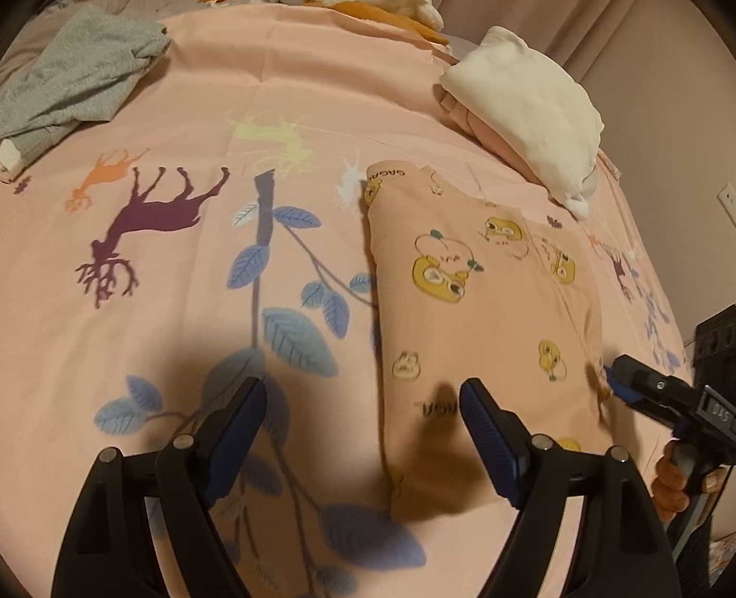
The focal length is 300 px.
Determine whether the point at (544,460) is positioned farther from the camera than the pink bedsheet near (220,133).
no
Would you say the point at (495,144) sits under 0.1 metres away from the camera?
no
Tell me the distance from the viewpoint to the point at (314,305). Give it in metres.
0.156 metres
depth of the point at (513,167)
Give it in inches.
14.3 inches
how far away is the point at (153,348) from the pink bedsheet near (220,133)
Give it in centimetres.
19.4 centimetres
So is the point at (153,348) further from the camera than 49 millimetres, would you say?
yes
